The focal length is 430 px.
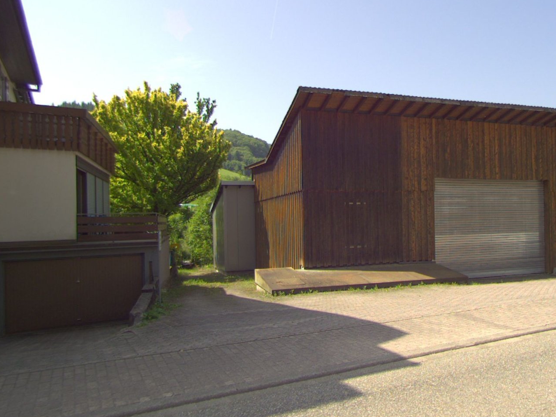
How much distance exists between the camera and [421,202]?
692 inches

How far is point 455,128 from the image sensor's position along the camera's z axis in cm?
1800

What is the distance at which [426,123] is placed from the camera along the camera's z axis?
1766 cm

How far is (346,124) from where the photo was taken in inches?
663

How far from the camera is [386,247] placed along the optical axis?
56.4 feet

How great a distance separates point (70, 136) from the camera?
44.5 ft

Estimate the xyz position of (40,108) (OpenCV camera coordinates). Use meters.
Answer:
(-6.76, -2.76, 13.11)

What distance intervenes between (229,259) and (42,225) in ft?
43.1

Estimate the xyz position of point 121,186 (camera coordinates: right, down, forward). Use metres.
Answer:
(-8.92, -1.20, 25.74)

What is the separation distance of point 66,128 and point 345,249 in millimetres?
10248

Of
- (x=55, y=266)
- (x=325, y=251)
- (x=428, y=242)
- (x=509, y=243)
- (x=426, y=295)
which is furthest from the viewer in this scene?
(x=509, y=243)

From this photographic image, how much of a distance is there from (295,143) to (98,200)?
8.30 metres

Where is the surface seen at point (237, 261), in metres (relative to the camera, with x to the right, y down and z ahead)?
(-2.36, 3.04, 25.72)

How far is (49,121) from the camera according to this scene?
13400mm

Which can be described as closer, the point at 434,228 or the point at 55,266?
the point at 55,266

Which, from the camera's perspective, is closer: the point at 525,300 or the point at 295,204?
the point at 525,300

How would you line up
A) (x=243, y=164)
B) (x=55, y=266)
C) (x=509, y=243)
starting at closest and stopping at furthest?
(x=55, y=266)
(x=509, y=243)
(x=243, y=164)

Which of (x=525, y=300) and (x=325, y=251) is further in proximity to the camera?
(x=325, y=251)

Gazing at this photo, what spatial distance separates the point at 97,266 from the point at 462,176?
48.8ft

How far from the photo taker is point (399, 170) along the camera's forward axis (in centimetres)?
1731

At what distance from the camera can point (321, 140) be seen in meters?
16.6

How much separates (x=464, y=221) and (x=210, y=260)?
72.5 feet

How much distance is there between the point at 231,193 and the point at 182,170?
3.21 metres
